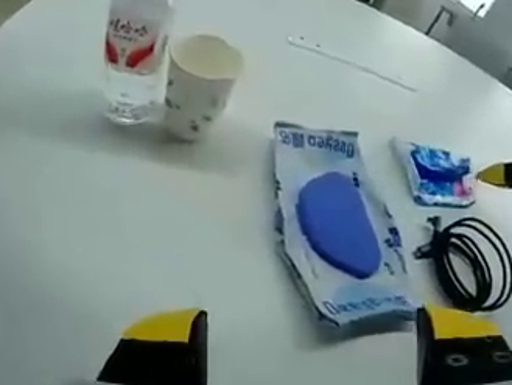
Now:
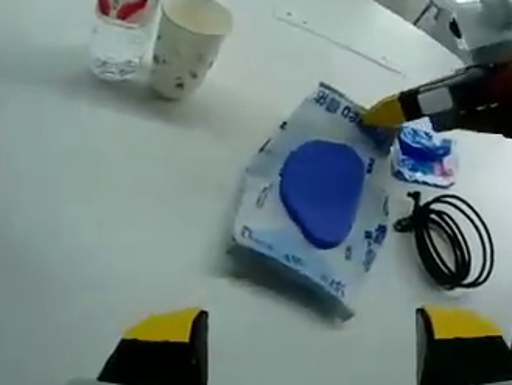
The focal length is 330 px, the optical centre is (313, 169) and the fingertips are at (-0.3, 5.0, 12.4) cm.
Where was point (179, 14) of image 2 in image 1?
[188, 60]
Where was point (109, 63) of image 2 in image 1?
[122, 108]
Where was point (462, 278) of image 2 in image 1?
[483, 300]
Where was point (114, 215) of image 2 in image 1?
[138, 260]
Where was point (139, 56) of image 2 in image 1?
[151, 101]
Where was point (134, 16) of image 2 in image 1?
[143, 63]
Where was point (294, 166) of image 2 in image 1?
[311, 198]
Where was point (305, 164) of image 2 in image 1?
[321, 196]
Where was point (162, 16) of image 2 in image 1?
[171, 62]
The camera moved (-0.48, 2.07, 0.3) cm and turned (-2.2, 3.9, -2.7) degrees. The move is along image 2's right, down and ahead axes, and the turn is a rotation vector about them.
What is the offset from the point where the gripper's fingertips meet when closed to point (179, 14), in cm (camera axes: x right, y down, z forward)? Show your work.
Same point in image 1: (188, 60)
Lens distortion: too large to triangulate
Depth by eye ~ 24.1 cm
Right of the camera ~ -11.4 cm
Down from the camera ~ -13.1 cm
Offset = (right, down, depth) - fingertips = (-11.4, -13.1, 24.1) - (-0.3, 5.0, 12.4) = (-11.1, -18.1, 11.7) cm
Is that point where the fingertips would close? no
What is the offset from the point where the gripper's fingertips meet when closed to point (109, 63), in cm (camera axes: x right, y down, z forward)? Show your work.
Same point in image 1: (122, 108)
Lens distortion: too large to triangulate
Depth by eye ~ 23.7 cm
Right of the camera ~ -17.8 cm
Down from the camera ~ -9.3 cm
Offset = (right, down, depth) - fingertips = (-17.8, -9.3, 23.7) - (-0.3, 5.0, 12.4) = (-17.5, -14.3, 11.3) cm
Is that point where the fingertips would close? no
